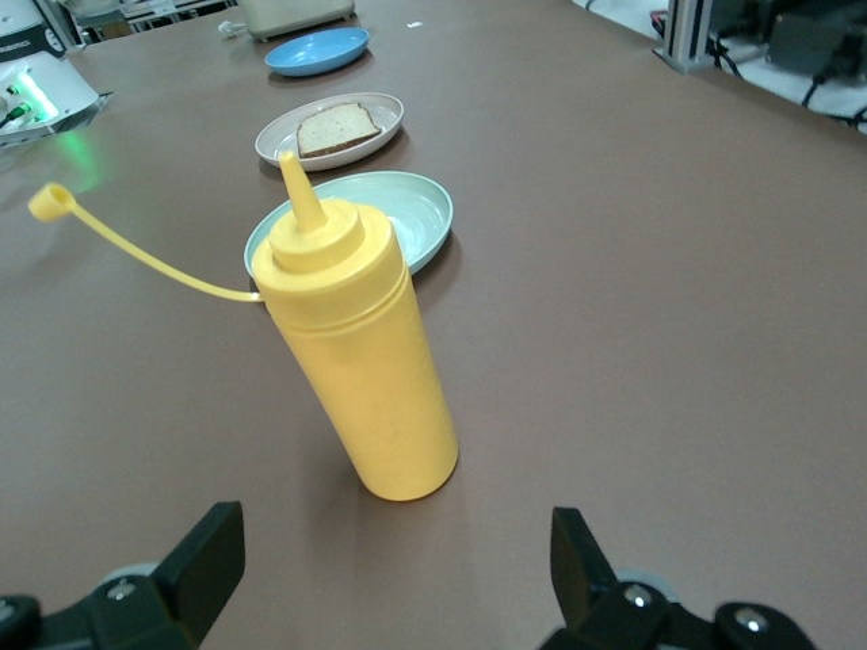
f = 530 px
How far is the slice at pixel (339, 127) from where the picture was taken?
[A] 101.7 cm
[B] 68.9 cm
[B] 68.9 cm
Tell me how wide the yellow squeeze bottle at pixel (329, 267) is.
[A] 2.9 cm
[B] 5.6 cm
[B] 5.6 cm
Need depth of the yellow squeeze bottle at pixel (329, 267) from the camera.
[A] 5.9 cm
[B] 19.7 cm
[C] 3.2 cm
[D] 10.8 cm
[B] 19.7 cm
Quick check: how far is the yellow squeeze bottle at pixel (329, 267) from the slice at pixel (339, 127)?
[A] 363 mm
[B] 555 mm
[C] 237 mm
[B] 555 mm
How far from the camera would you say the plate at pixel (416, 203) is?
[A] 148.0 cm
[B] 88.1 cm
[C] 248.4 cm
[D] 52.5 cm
[D] 52.5 cm
